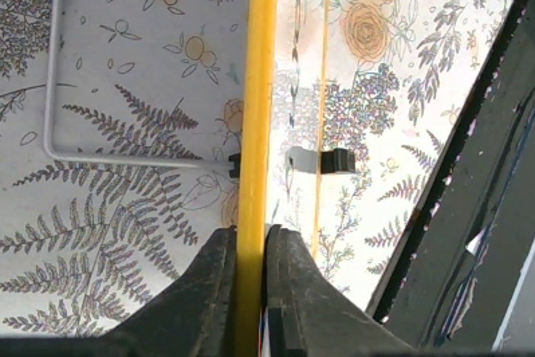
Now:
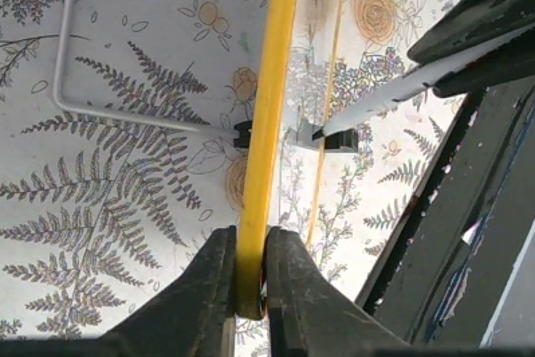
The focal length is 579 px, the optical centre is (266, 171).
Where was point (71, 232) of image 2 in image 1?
[69, 279]
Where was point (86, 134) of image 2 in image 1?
[78, 181]
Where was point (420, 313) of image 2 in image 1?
[427, 327]
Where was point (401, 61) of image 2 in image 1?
[395, 76]
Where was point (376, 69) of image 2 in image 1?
[369, 87]
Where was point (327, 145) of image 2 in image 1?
[324, 168]
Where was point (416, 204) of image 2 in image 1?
[417, 219]
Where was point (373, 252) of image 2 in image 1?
[376, 271]
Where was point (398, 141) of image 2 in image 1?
[396, 157]
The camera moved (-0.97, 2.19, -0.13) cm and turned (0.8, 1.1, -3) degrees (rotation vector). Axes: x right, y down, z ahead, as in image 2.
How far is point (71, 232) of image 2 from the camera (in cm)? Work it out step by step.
Same point in image 1: (69, 279)
Lens distortion: small
Without the rotation = (69, 279) rotated by (-0.8, -1.1, 3) degrees = (50, 277)
Disparity in y = 277 - 232 = 45 px
Pixels from centre = 277 - 171 = 106 px
Depth = (focal length * move down - pixels from centre * move ahead) / disparity = (579 * 2.19 - 106 * (-0.13)) / 45 = (1268.01 - (-13.78)) / 45 = 1281.79 / 45 = 28.5 cm
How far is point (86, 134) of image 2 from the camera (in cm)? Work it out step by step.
Same point in image 1: (78, 181)
Lens distortion: small
Without the rotation = (78, 181) rotated by (-0.8, -1.1, 3) degrees = (65, 179)
Disparity in y = 179 - 134 = 45 px
Pixels from centre = 179 - 171 = 8 px
Depth = (focal length * move down - pixels from centre * move ahead) / disparity = (579 * 2.19 - 8 * (-0.13)) / 45 = (1268.01 - (-1.04)) / 45 = 1269.05 / 45 = 28.2 cm
